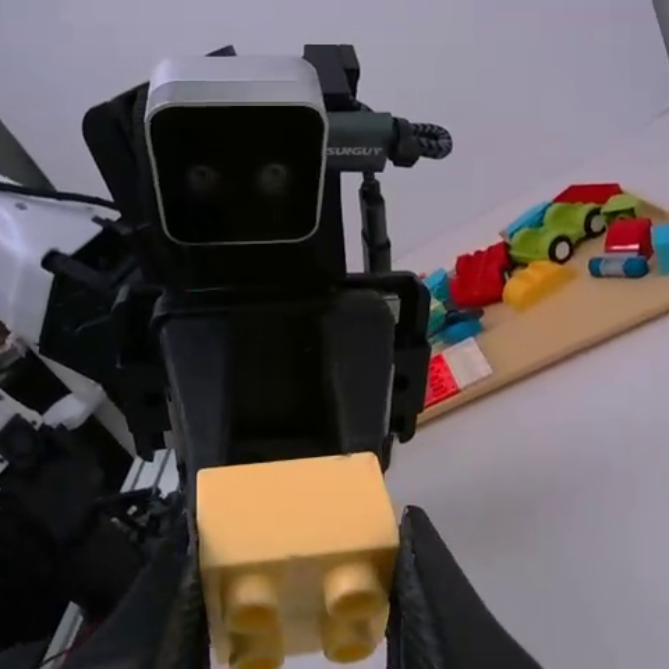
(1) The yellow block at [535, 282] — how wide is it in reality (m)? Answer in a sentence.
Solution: The yellow block at [535, 282] measures 0.036 m across.
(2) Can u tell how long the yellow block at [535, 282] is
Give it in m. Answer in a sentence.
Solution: From one end to the other, the yellow block at [535, 282] is roughly 0.063 m.
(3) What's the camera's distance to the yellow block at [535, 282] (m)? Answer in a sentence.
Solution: The yellow block at [535, 282] has a depth from the camera of 0.518 m.
